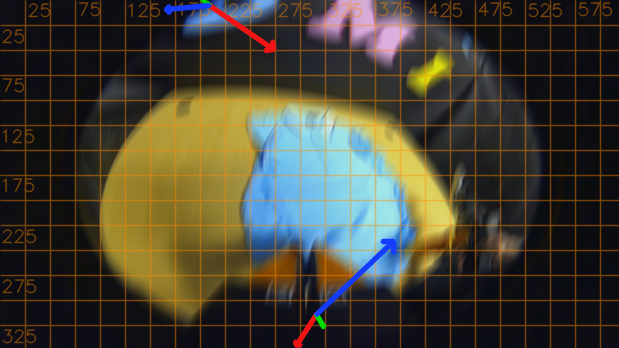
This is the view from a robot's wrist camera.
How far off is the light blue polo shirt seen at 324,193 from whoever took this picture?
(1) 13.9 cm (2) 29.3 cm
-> 2
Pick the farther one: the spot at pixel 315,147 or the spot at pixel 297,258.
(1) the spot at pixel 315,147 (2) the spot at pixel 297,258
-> 1
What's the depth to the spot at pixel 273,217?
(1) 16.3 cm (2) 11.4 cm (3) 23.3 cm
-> 3
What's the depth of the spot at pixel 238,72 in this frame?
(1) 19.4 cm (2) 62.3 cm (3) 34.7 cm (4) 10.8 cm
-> 3
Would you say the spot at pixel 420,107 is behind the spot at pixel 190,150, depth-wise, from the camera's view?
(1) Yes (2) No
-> 1
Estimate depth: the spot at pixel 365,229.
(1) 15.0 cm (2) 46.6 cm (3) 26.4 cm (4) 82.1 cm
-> 3
